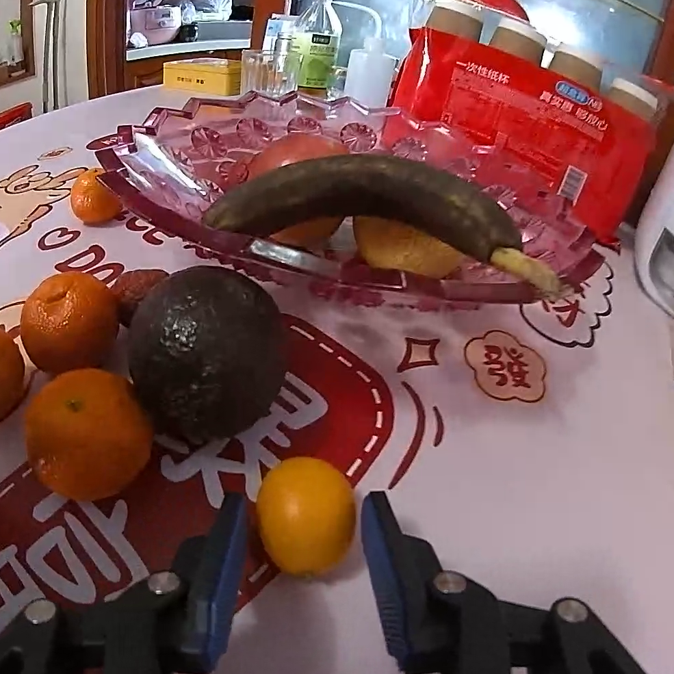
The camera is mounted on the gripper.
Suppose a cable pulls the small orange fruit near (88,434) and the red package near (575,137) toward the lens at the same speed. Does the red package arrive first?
no
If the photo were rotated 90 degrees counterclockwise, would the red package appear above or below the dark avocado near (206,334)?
above
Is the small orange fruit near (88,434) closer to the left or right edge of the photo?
left
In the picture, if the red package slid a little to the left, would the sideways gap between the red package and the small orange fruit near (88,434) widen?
no
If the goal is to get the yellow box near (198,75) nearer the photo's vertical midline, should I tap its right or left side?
left
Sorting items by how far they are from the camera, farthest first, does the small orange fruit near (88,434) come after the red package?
yes
